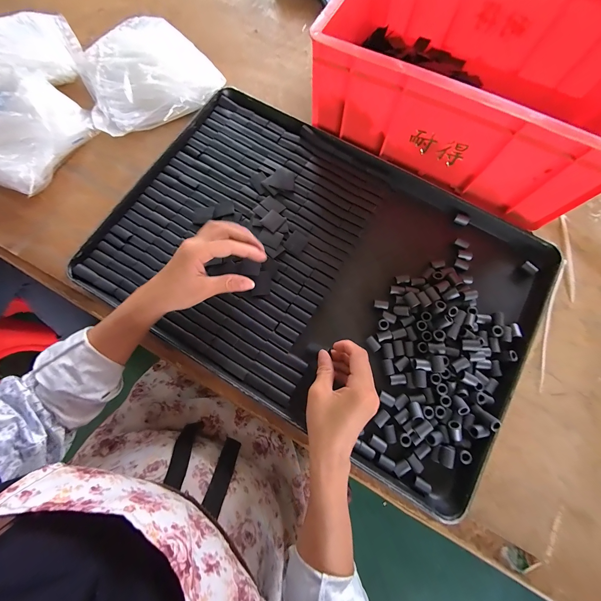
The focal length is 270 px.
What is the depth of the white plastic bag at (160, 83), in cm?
45.0
